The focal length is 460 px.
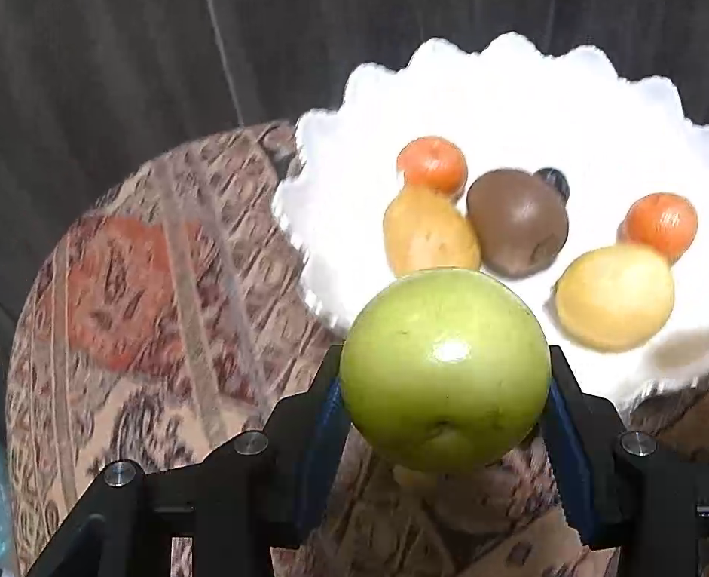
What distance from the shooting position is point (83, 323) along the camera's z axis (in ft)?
0.919

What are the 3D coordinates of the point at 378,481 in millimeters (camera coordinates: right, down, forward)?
(8, 93, 209)

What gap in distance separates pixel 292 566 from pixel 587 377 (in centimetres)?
17.3

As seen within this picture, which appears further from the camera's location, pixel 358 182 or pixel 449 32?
pixel 449 32

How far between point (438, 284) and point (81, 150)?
1.492 feet

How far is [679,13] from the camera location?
1.104 ft

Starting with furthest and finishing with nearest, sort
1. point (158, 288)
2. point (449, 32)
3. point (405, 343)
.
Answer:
point (449, 32) > point (158, 288) > point (405, 343)

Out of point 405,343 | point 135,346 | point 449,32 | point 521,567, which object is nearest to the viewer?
point 405,343

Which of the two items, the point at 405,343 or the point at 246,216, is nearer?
the point at 405,343

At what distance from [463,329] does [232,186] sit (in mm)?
286

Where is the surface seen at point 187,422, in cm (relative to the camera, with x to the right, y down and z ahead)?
(-9.3, 7.3, 23.5)

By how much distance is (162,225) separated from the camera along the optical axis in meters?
0.322

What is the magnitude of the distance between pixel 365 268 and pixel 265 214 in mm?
100

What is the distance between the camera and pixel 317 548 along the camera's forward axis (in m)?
0.193

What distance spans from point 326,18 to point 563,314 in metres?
0.381

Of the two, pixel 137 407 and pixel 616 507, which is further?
pixel 137 407

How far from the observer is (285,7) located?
0.394m

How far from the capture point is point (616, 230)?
26.2 centimetres

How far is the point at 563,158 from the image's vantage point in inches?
11.83

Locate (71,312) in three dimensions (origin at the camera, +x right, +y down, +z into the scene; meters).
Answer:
(-0.203, 0.022, 0.286)

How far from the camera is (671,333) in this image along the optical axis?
0.668 ft

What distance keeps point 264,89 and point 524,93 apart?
0.908 ft

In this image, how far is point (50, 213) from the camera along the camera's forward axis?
1.429 ft
